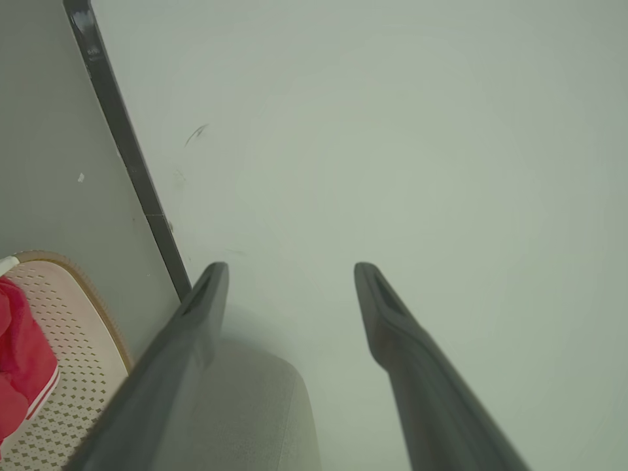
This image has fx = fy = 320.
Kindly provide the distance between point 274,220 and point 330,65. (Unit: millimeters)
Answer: 292 millimeters.
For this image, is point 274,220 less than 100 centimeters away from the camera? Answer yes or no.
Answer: Yes.
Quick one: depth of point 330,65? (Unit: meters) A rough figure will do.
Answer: 0.47 meters.
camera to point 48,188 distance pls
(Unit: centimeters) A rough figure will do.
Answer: 45 centimeters.
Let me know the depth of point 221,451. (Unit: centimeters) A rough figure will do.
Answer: 52 centimeters.
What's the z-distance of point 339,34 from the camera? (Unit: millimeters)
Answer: 444 millimeters.
